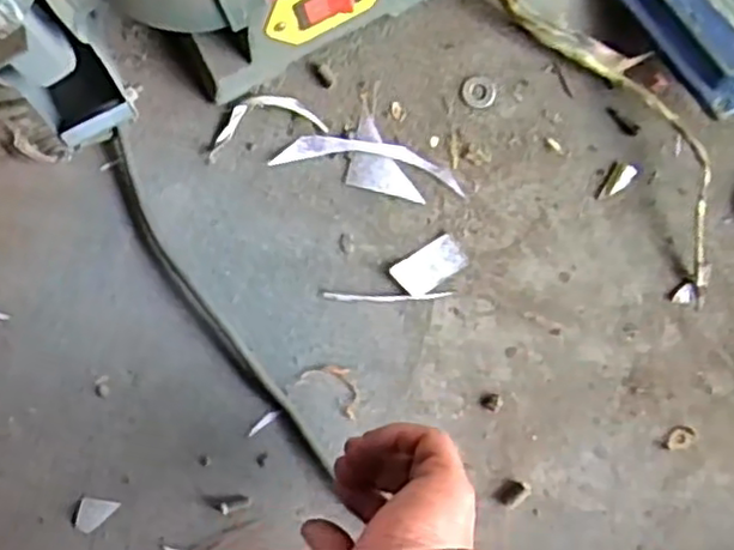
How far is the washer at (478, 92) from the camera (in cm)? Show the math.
Endpoints: (459, 92), (497, 92)
True size ≈ 2.5 cm
Size in the image = 497 - 459 = 38 px
Focal length ≈ 800 px
Depth = focal length * true size / size in the image = 800 * 2.5 / 38 = 52.6 cm
